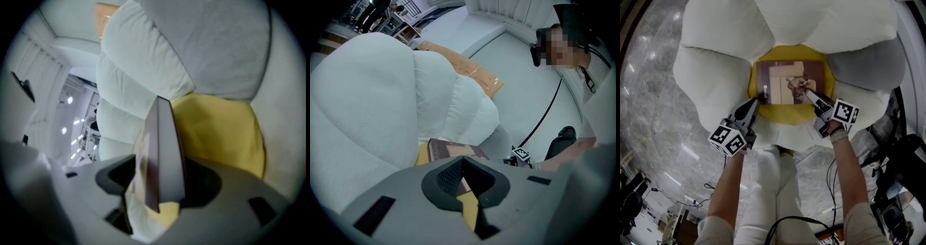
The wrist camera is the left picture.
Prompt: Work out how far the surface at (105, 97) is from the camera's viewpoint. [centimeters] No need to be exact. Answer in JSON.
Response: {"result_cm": 26}

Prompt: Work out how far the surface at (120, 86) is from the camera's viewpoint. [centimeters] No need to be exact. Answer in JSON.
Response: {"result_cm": 22}

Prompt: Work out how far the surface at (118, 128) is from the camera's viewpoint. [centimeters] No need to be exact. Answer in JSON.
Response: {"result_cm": 31}

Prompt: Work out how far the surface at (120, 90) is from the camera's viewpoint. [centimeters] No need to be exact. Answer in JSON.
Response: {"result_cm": 23}

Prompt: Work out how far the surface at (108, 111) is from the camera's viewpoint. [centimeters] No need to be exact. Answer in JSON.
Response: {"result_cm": 31}

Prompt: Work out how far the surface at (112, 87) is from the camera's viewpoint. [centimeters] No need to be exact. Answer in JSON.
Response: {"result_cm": 22}

